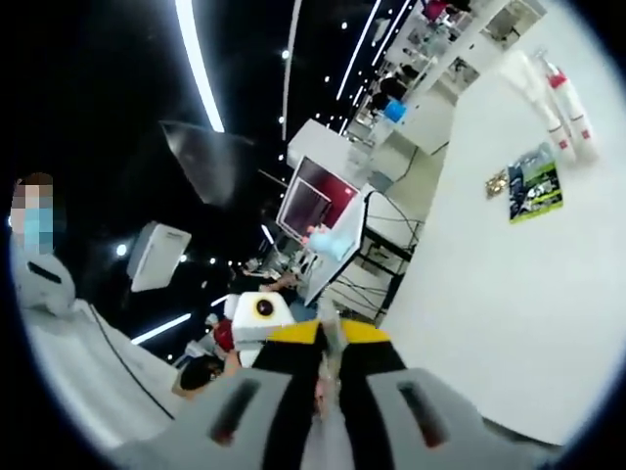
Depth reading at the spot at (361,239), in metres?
0.481m
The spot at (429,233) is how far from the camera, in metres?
0.514m
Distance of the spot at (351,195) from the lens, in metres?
0.658m
